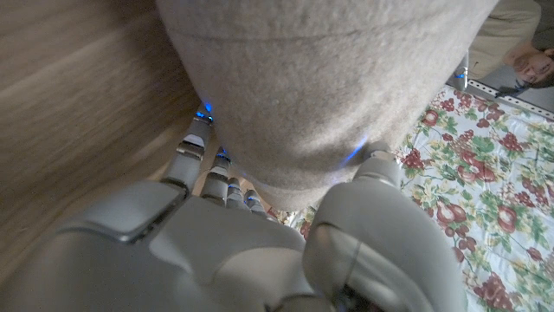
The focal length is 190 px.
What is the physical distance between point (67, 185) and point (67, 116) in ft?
0.159

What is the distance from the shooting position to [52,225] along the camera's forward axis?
14.0 cm

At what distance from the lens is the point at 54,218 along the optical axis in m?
0.138

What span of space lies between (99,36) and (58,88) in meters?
0.035

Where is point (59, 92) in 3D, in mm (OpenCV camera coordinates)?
(-120, -35, 107)

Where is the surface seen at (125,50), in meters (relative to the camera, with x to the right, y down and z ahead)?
(-0.094, -0.065, 0.122)

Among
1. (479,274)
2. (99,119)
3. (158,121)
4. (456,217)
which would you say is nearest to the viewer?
(99,119)

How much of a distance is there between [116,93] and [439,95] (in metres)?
1.226

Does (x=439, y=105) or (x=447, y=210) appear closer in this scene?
(x=447, y=210)

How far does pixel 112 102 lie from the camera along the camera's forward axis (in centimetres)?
13.1

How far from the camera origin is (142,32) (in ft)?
0.407

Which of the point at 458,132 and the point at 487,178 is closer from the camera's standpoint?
the point at 487,178

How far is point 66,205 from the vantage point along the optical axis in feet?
0.460

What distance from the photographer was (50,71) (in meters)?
0.101

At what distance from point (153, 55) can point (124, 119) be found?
0.159 ft

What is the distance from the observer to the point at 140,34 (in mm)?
124

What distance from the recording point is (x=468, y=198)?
2.260 feet

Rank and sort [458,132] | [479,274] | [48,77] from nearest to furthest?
1. [48,77]
2. [479,274]
3. [458,132]

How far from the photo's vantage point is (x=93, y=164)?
5.52 inches

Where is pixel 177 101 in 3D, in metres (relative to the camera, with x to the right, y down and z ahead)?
(-0.085, -0.048, 0.170)

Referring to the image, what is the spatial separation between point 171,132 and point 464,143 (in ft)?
3.549

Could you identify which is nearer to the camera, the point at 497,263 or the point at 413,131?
the point at 497,263
